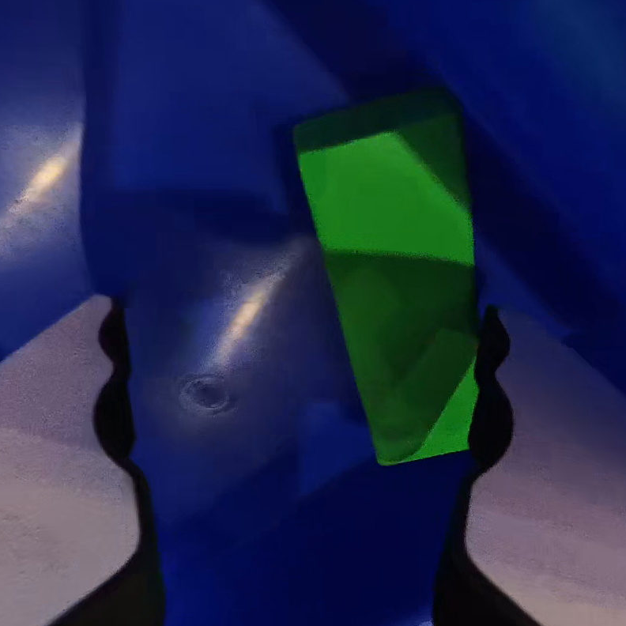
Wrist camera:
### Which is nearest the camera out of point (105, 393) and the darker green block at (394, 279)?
point (105, 393)

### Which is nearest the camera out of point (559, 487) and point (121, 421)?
point (559, 487)

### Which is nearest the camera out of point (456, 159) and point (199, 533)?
point (456, 159)

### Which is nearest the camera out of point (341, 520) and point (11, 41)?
point (11, 41)

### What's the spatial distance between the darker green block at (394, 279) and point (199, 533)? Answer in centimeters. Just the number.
12.7

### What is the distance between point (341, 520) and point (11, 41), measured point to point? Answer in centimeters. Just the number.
14.6

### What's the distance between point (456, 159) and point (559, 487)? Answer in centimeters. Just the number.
5.8

